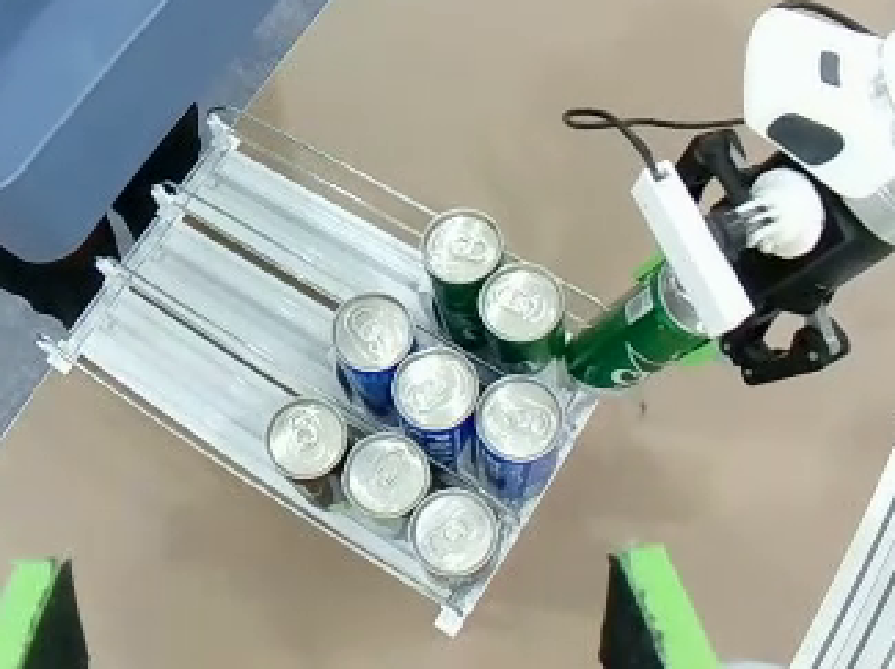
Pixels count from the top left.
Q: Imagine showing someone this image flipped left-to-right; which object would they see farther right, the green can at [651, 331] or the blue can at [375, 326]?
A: the blue can
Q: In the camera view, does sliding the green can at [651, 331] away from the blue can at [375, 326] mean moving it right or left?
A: right
